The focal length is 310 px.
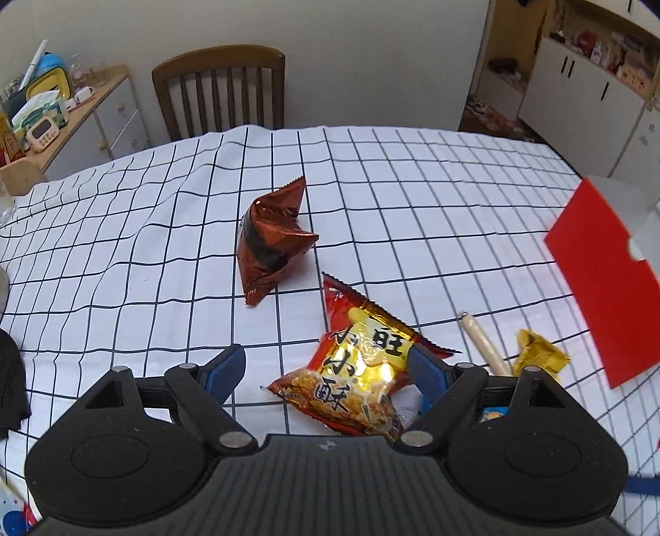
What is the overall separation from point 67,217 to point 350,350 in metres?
0.420

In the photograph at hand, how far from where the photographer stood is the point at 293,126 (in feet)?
3.460

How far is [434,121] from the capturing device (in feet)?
3.718

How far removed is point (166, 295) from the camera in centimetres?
25.6

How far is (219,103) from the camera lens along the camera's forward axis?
0.882 m

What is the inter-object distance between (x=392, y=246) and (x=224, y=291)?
163mm

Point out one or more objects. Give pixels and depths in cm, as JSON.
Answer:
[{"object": "dark red foil packet", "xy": [272, 239], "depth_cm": 23.1}, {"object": "checked tablecloth", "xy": [413, 198], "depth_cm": 34.3}, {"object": "red-and-gold snack bag", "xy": [359, 367], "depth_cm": 16.7}]

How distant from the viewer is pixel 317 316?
251 millimetres

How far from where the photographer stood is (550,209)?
1.169 feet

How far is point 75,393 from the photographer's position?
0.190m

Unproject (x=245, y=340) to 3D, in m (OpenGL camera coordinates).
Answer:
(-0.064, -0.052, -0.236)

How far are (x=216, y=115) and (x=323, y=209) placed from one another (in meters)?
0.845

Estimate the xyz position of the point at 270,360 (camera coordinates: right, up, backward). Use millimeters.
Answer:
(-43, -65, -227)

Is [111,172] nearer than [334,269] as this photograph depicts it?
No

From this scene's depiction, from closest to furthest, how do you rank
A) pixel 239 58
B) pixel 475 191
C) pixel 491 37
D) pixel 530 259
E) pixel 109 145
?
pixel 530 259
pixel 475 191
pixel 109 145
pixel 239 58
pixel 491 37

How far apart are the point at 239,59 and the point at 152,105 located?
0.359 metres

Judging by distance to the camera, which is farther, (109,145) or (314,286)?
(109,145)

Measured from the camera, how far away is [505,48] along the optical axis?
1.926 m
